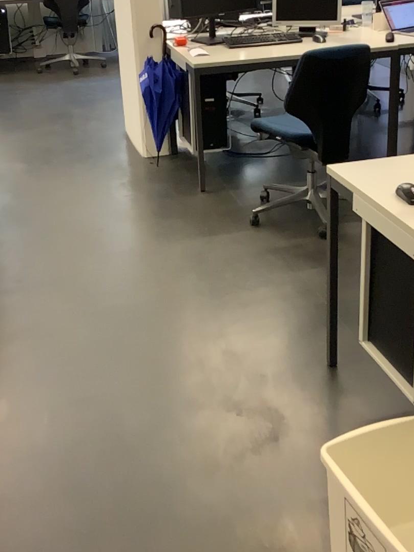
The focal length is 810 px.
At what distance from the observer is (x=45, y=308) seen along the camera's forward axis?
3.37 metres

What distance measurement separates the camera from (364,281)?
8.32 feet

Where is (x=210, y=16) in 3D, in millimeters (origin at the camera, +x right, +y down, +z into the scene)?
(20, -1573, 4816)

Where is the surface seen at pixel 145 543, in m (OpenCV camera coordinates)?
(-0.16, 0.67, 2.16)

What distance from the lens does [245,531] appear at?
7.14 ft

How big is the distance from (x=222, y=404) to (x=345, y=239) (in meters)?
0.67

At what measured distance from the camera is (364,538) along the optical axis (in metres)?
1.85

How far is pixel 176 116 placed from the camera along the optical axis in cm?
476

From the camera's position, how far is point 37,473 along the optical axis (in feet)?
7.99

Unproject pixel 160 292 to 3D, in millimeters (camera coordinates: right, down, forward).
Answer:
(-194, 69, 3454)

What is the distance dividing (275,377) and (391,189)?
83cm

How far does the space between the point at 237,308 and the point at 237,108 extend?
142 centimetres

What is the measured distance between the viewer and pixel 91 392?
110 inches

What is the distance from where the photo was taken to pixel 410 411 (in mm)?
2434

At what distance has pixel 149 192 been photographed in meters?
4.57
